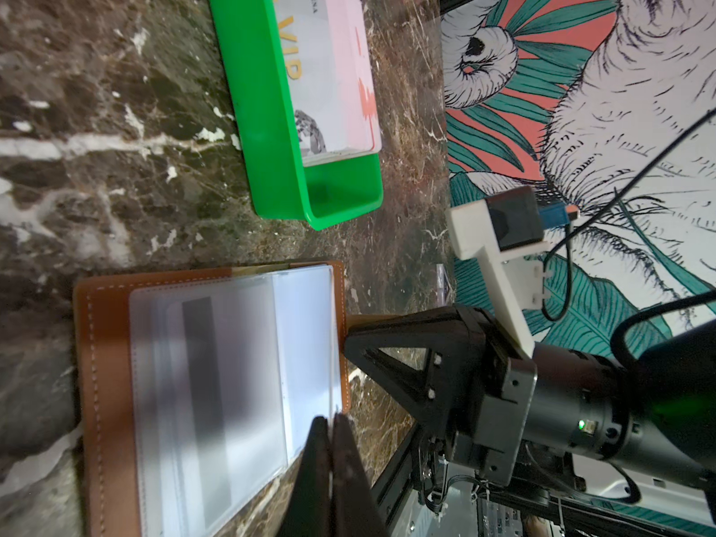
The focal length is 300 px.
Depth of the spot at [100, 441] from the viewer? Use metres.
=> About 0.089 metres
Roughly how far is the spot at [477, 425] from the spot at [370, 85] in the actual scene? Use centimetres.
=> About 19.4 centimetres
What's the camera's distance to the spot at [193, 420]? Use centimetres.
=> About 11.4 centimetres
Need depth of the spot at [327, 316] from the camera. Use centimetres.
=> About 20.3 centimetres
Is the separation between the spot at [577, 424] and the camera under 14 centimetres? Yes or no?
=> No
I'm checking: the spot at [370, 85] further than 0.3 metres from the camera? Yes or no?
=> No
